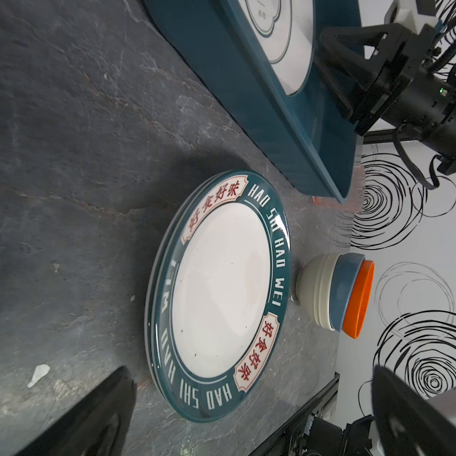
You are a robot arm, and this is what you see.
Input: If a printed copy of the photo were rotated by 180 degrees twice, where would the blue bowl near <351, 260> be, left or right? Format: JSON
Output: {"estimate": "right"}
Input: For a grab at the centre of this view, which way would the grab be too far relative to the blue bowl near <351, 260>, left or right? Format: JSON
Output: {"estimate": "left"}
